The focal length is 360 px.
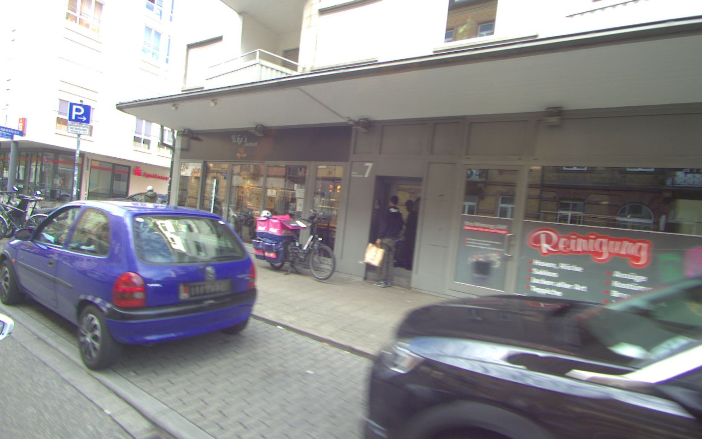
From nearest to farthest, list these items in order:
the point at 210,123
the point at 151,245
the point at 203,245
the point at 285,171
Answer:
the point at 151,245 → the point at 203,245 → the point at 210,123 → the point at 285,171

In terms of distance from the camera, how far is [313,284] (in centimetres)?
711

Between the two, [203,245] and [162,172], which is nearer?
[203,245]

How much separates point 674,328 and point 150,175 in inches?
1175

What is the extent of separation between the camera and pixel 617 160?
18.3ft

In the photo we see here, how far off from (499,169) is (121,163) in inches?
1036

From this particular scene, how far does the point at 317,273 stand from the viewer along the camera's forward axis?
7613 millimetres

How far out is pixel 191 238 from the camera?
15.2 feet

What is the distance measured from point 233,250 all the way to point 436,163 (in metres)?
4.43

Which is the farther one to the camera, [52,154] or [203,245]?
[52,154]

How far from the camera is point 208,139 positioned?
10.9 m

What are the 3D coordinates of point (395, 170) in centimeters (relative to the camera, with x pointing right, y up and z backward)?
(90, 118, -757)

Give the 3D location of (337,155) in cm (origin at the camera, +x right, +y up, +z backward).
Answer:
(-35, 166, -838)

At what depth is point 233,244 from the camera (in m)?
4.04

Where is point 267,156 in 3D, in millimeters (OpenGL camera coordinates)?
(-2255, 1862, -9537)

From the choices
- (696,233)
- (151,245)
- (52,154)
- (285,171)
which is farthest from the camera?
(52,154)

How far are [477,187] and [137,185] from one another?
82.3 ft

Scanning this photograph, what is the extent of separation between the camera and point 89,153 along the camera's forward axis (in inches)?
859

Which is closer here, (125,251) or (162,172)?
(125,251)

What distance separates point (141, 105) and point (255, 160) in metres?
3.13

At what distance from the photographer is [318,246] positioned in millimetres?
7390

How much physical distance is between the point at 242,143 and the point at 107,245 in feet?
22.5

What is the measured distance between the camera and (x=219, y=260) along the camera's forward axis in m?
3.59
